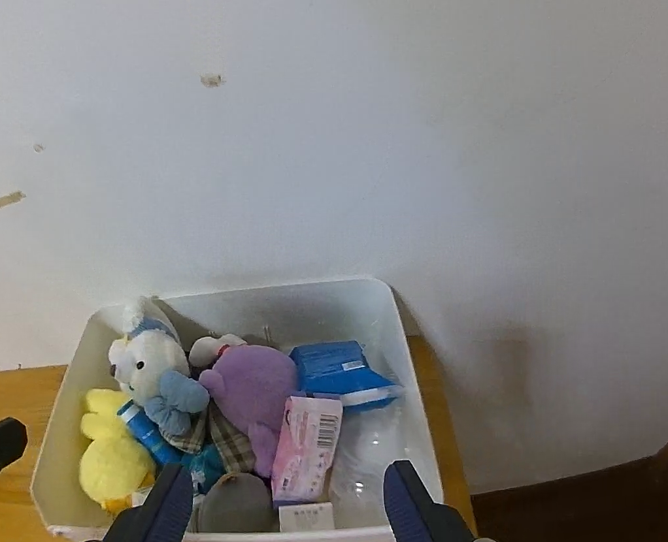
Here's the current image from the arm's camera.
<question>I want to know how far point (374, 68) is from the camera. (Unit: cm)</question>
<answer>Approximately 27.3 centimetres.</answer>
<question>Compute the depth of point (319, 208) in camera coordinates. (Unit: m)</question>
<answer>Maybe 0.343 metres.</answer>
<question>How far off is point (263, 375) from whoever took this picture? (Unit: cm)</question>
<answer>I'd say 31.6 centimetres.</answer>
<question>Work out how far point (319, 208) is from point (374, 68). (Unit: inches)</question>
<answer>It comes to 5.1 inches.</answer>
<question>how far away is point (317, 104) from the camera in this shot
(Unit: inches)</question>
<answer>Close to 11.3 inches.</answer>
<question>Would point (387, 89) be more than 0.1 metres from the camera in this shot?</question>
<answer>Yes</answer>
